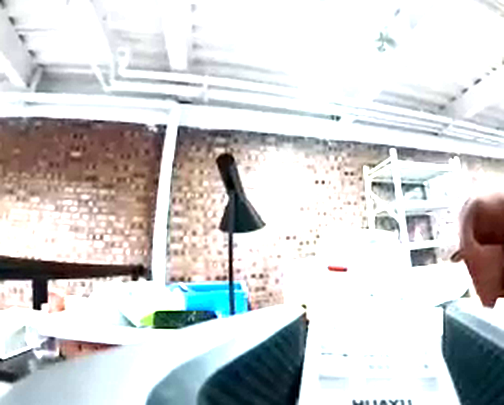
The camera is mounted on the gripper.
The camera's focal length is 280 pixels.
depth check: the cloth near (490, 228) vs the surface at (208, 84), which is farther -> The surface at (208, 84)
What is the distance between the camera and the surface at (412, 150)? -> Approximately 3.3 meters
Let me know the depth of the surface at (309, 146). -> Approximately 3.2 meters
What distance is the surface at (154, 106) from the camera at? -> Approximately 3.0 meters
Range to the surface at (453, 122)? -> Approximately 2.9 meters
